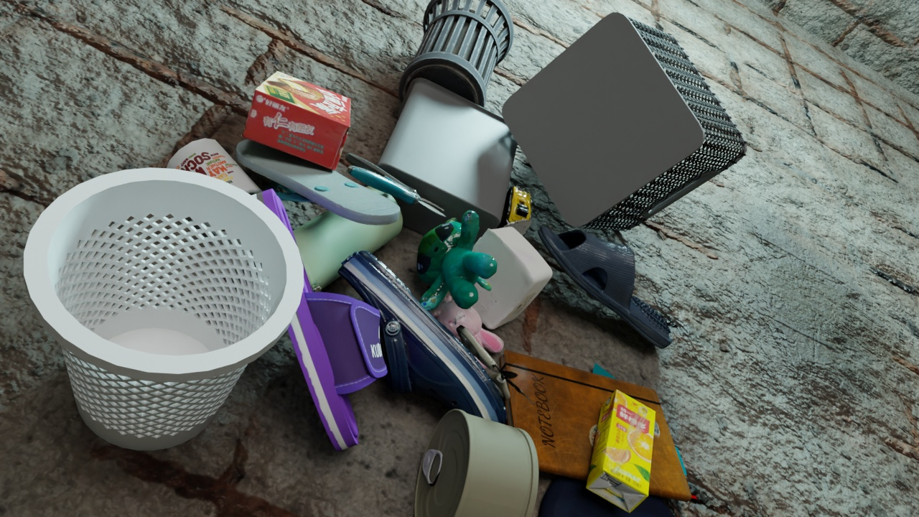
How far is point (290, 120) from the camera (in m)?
0.824
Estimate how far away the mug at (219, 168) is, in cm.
78.9
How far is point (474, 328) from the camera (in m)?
0.795
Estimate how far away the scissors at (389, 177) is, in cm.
83.6
